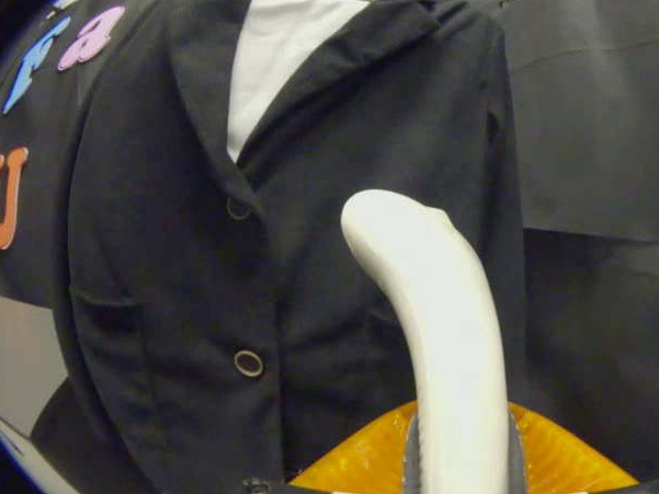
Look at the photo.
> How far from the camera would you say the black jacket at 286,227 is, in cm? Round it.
Maybe 25 centimeters.
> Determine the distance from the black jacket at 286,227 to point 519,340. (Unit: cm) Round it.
About 24 centimeters apart.
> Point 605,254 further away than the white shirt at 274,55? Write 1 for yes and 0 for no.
1
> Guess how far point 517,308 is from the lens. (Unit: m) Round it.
Somewhere near 0.29 meters.
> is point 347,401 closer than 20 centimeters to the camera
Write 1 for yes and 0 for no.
0
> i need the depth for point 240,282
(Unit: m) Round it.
It's about 0.24 meters away.
